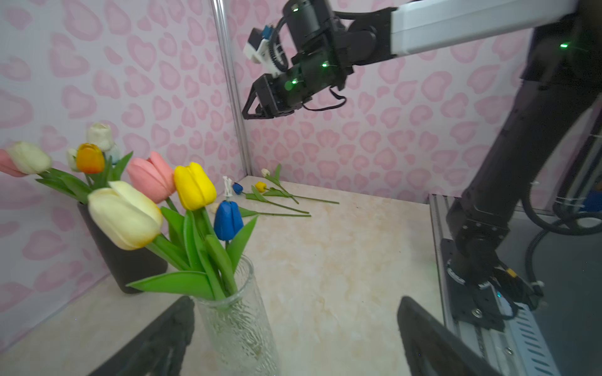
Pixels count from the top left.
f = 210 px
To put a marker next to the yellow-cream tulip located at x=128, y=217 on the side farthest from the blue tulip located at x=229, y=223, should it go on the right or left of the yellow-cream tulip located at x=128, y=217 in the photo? left
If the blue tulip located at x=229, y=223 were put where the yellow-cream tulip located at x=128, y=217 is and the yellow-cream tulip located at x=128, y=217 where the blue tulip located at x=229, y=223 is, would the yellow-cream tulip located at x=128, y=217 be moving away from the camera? yes
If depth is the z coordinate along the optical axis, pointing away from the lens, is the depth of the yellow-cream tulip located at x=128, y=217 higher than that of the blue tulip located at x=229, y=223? no
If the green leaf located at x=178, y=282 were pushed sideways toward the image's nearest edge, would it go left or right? left
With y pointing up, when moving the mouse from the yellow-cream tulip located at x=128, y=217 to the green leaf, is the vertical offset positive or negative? negative
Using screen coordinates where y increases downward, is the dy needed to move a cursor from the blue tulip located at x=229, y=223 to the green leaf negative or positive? positive
